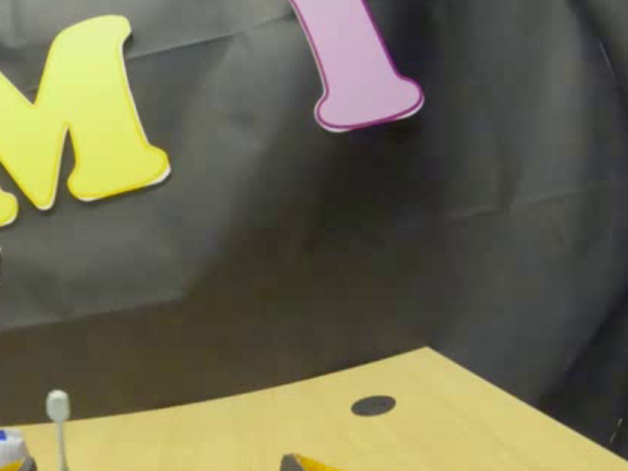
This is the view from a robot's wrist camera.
Prompt: Given 150 centimeters, is the spot at x=554, y=158 nearer the camera than that? Yes or no?
Response: Yes

Prompt: The spot at x=424, y=164 is how far from the camera? Reply in plain English.
Response: Roughly 66.2 centimeters.

Prompt: Please tell me the depth of the spot at x=263, y=184 as seen from the camera. Reply in plain English.
Response: That's 63.2 centimeters.

